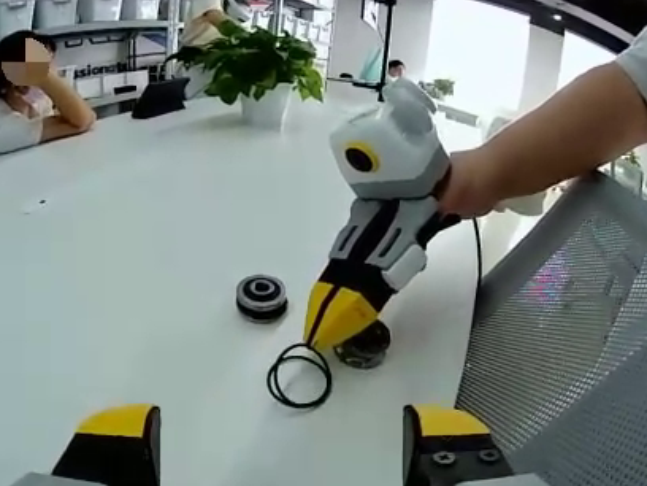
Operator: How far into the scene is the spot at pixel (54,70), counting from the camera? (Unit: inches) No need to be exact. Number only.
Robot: 24
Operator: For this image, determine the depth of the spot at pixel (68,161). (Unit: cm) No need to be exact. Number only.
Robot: 55
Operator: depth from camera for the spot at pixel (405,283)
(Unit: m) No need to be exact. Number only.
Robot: 0.22
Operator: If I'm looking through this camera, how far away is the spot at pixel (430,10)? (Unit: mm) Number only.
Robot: 4184
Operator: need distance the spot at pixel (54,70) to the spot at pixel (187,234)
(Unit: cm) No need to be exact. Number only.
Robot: 77
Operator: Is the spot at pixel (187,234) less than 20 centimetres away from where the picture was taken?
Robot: Nope
